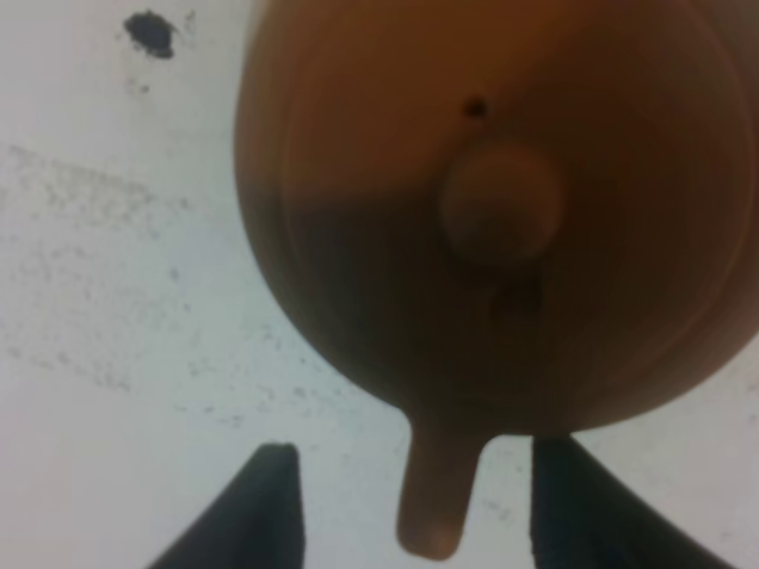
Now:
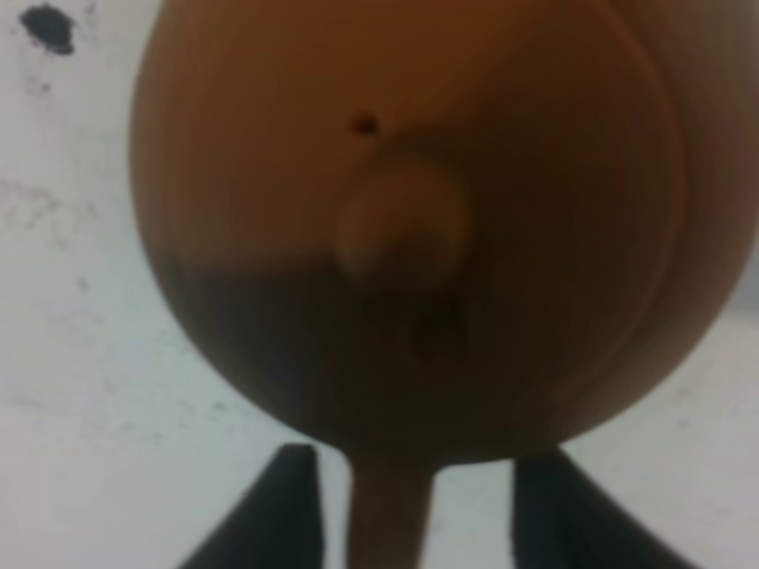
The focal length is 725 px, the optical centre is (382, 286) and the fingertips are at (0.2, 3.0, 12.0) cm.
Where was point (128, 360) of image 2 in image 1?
[213, 347]
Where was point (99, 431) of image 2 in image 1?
[183, 412]
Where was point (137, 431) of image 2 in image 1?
[219, 413]
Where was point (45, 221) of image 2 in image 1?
[141, 214]
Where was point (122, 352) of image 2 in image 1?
[208, 339]
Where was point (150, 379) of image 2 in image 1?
[234, 365]
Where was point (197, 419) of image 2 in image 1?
[277, 403]
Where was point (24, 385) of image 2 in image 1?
[114, 367]
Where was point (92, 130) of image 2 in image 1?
[189, 131]
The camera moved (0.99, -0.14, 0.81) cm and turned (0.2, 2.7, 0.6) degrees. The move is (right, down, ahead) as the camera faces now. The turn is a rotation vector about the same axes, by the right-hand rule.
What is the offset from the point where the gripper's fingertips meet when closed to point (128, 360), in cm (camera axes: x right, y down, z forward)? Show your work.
Same point in image 1: (213, 347)
Lens distortion: small
Corrected for the turn = (213, 347) rotated by (-0.2, -2.7, -0.6) degrees = (177, 352)
Parallax in x = 177 − 128 = 49 px
Pixels from centre = 177 − 382 = -205 px
Depth = (focal length × move right − pixels from centre × move ahead) ÷ parallax = (725 × 0.99 − (-205) × 0.81) ÷ 49 = (717.75 − (-166.05)) ÷ 49 = 883.8 ÷ 49 = 18.0 cm
Right of the camera = (x − centre x) × depth ÷ focal length = (128 − 382) × 18.0 ÷ 725 = -6.3 cm
Down from the camera = (y − centre y) × depth ÷ focal length = (360 − 286) × 18.0 ÷ 725 = 1.8 cm
From the fingertips = (right, down, depth) − fingertips = (-6.3, 1.8, 18.0) − (0.2, 3.0, 12.0) = (-6.5, -1.2, 6.0) cm
Between the fingers? no
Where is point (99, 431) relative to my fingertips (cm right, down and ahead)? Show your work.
Same point in image 1: (183, 412)
Lens distortion: small
Corrected for the turn = (183, 412) rotated by (-0.2, -2.7, -0.6) degrees = (147, 419)
Parallax in x = 147 − 99 = 48 px
Pixels from centre = 147 − 382 = -235 px
Depth = (focal length × move right − pixels from centre × move ahead) ÷ parallax = (725 × 0.99 − (-235) × 0.81) ÷ 48 = (717.75 − (-190.35)) ÷ 48 = 908.1 ÷ 48 = 18.9 cm
Right of the camera = (x − centre x) × depth ÷ focal length = (99 − 382) × 18.9 ÷ 725 = -7.4 cm
Down from the camera = (y − centre y) × depth ÷ focal length = (431 − 286) × 18.9 ÷ 725 = 3.8 cm
From the fingertips = (right, down, depth) − fingertips = (-7.4, 3.8, 18.9) − (0.2, 3.0, 12.0) = (-7.6, 0.8, 6.9) cm
Between the fingers? no
